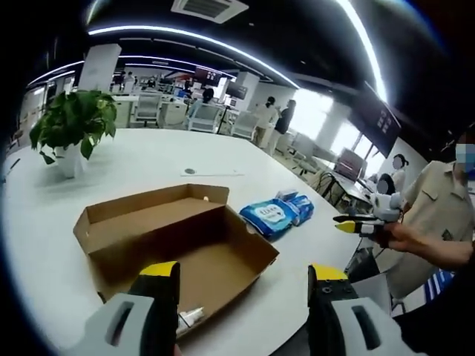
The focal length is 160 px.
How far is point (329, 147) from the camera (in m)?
3.865
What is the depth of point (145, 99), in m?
2.073
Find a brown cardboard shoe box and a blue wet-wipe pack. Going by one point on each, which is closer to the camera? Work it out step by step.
Brown cardboard shoe box: pixel (185, 224), depth ≈ 26.7 cm
Blue wet-wipe pack: pixel (271, 216), depth ≈ 44.3 cm
Depths: 26.7 < 44.3
Closer: brown cardboard shoe box
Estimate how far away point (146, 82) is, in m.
3.928
